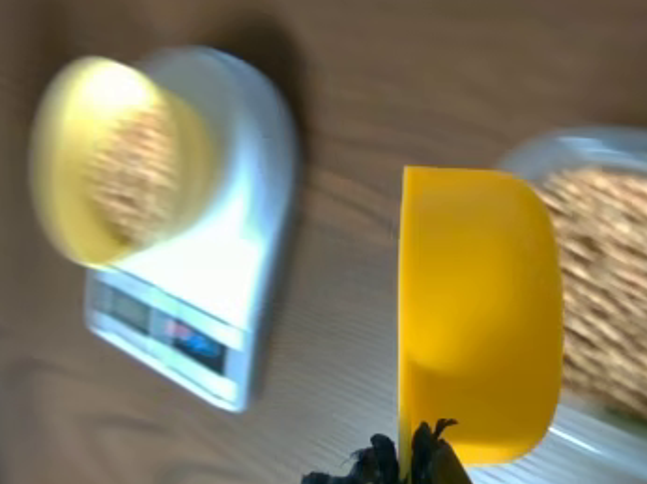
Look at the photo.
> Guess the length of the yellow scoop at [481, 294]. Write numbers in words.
Six centimetres
